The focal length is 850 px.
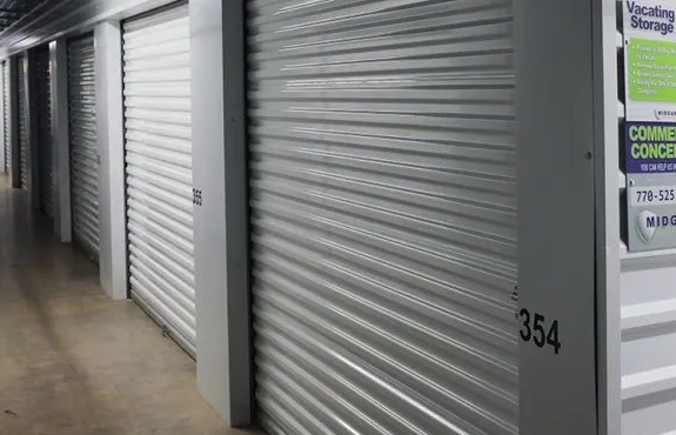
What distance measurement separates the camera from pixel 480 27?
2881 mm

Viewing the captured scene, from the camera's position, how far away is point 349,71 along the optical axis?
381 cm

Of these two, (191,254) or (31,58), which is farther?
(31,58)

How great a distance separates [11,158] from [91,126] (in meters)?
9.24

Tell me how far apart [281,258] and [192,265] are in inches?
71.8

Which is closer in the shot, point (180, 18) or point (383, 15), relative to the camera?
point (383, 15)

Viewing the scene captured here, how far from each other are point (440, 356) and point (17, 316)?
551cm

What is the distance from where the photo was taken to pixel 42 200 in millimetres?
14549

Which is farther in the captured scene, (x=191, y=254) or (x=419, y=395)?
(x=191, y=254)

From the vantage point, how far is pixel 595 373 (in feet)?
7.39

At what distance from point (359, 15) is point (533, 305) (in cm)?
172

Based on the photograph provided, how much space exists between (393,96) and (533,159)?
3.69 feet

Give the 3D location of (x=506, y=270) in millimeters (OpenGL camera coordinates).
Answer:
(567, -180, -2814)

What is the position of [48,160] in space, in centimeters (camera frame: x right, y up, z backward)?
(-468, 93, -1417)

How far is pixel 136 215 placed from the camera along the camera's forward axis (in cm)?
786

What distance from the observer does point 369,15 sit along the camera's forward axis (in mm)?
3612

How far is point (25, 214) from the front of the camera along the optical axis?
14000mm

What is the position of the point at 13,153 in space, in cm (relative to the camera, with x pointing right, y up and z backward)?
(-665, 132, -1798)

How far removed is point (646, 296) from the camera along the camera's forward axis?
7.70 feet

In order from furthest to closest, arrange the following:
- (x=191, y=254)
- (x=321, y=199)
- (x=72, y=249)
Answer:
(x=72, y=249), (x=191, y=254), (x=321, y=199)

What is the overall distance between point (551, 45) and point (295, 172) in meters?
2.19

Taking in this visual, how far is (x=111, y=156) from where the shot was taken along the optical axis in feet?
26.8

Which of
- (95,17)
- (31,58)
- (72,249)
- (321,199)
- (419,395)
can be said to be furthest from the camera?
(31,58)
